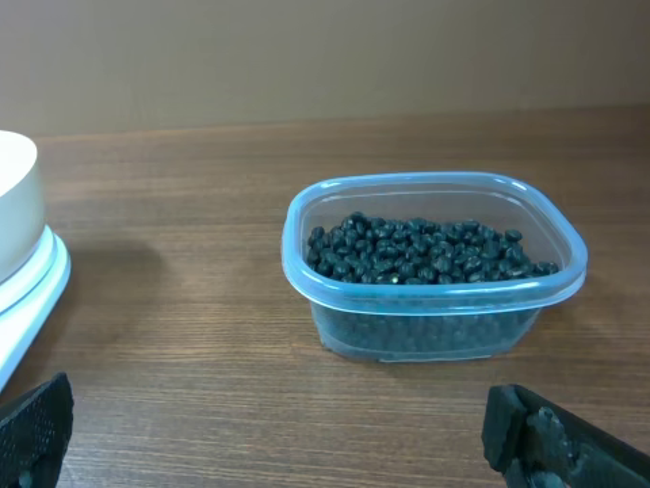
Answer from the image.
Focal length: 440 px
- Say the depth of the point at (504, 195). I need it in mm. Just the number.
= 300
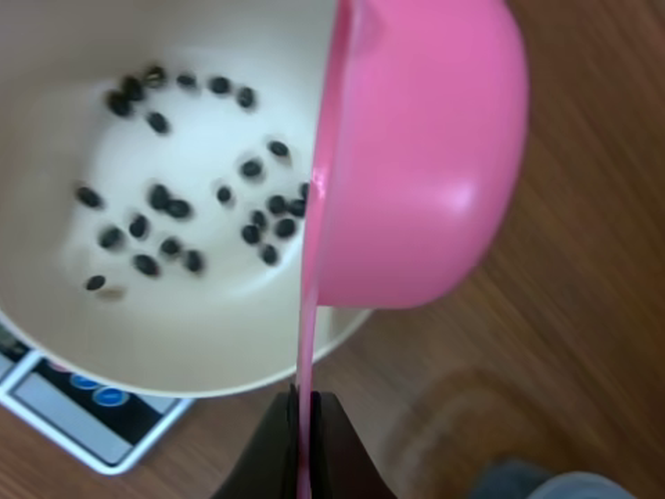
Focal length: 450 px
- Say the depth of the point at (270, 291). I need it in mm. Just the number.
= 219
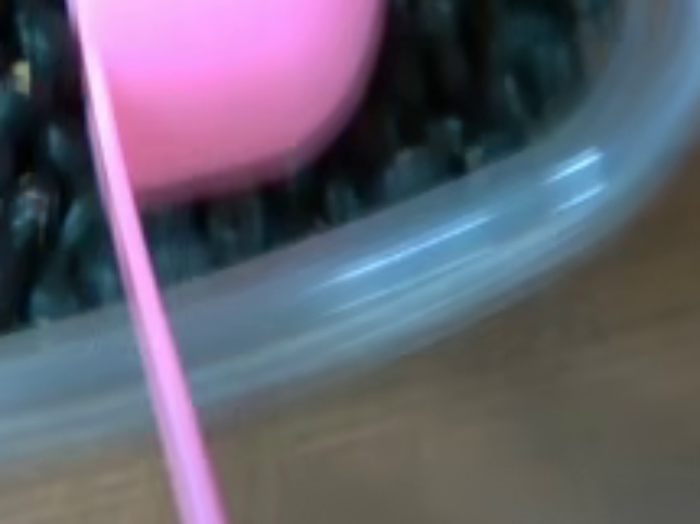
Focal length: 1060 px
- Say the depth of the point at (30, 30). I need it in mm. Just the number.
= 150
